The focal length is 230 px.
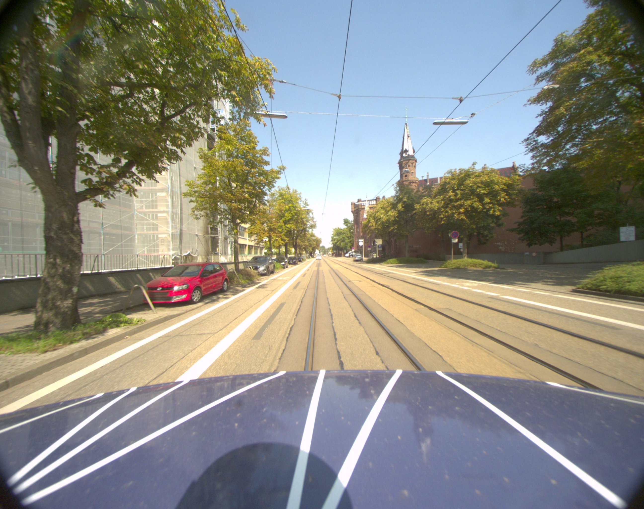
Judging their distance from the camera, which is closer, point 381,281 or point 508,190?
point 381,281

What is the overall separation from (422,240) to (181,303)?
4027 cm

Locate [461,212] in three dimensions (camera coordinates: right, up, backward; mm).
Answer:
(10175, 3309, -16666)

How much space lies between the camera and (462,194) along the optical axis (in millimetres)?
20740

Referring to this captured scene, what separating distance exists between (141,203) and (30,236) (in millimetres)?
8116

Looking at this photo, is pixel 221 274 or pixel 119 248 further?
pixel 119 248

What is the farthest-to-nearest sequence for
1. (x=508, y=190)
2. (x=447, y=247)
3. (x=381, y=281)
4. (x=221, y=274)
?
(x=447, y=247), (x=508, y=190), (x=381, y=281), (x=221, y=274)

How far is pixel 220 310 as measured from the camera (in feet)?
24.9

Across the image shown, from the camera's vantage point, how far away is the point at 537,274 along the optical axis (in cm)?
1302

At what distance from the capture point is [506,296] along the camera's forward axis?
7959 mm

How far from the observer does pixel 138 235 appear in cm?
2045

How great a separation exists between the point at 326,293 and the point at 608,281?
29.3 feet

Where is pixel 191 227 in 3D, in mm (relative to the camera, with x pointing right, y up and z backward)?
(-15334, 3397, -26398)

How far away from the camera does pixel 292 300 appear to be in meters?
8.27

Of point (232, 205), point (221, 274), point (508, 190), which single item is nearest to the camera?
point (221, 274)

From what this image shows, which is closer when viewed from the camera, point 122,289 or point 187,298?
point 187,298

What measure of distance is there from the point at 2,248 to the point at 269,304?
15.5 m

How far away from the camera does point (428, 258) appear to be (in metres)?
35.8

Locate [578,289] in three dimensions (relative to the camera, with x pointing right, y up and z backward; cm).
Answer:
(840, -108, -744)

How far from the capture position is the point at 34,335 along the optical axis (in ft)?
16.8

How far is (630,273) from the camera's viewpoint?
6.91 m

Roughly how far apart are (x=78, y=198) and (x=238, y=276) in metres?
9.33

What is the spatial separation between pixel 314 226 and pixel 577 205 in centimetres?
3982
